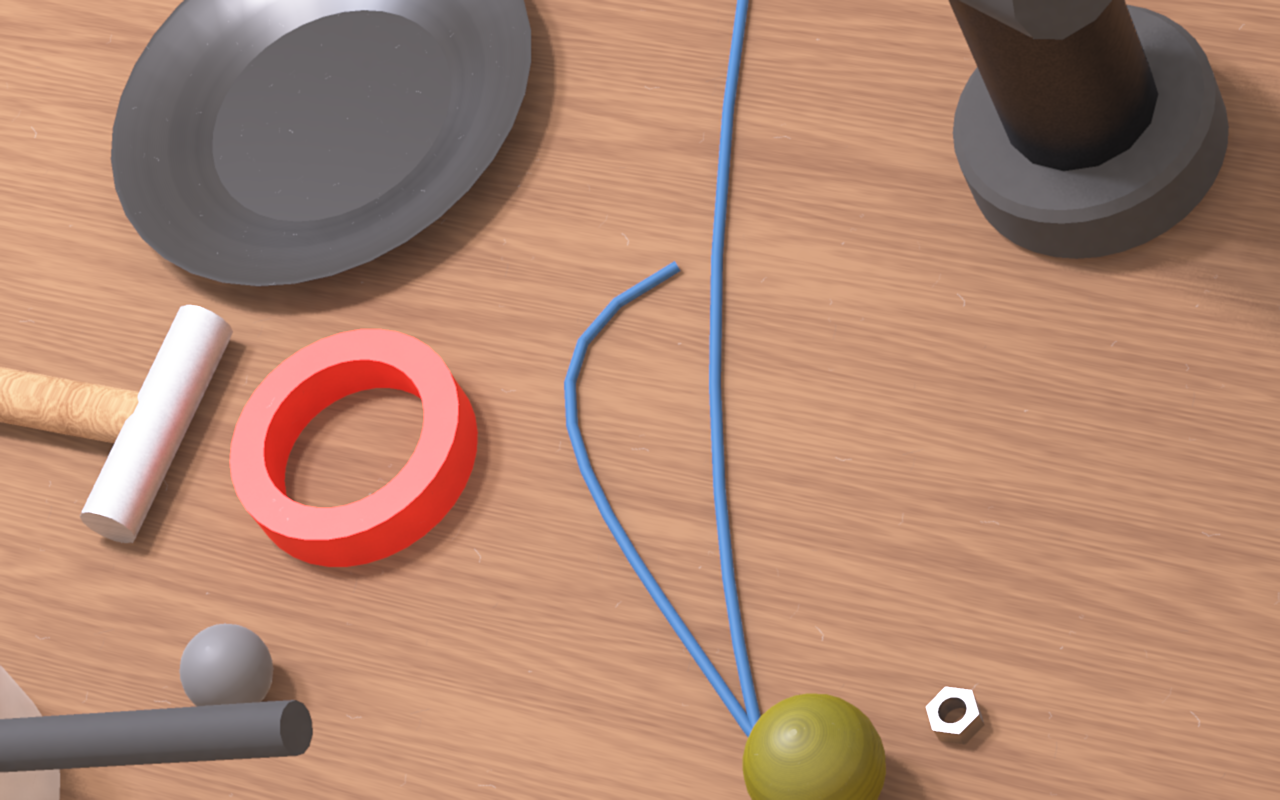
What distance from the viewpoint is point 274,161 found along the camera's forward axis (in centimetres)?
188.9

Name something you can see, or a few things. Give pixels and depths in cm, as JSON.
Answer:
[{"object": "hammer", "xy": [126, 418], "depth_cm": 180.8}]

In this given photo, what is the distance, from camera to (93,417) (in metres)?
1.816

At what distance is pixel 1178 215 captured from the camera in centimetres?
169.9

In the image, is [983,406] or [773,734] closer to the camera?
[773,734]

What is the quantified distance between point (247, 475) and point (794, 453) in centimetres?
24.6

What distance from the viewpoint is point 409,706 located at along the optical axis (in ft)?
5.593

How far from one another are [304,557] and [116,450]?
0.107 metres

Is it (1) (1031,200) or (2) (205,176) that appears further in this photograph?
(2) (205,176)

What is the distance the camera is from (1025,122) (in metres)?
1.676

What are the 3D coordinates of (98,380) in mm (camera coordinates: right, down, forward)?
(-250, -9, 1858)

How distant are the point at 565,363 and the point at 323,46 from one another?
0.240m

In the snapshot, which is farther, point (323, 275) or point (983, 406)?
point (323, 275)

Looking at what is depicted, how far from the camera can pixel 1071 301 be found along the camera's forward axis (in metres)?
1.704

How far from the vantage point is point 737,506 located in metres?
1.704

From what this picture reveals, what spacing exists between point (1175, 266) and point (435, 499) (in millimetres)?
333

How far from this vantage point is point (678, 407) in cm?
174.2

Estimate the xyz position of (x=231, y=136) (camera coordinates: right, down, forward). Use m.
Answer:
(-0.193, -0.125, 1.906)
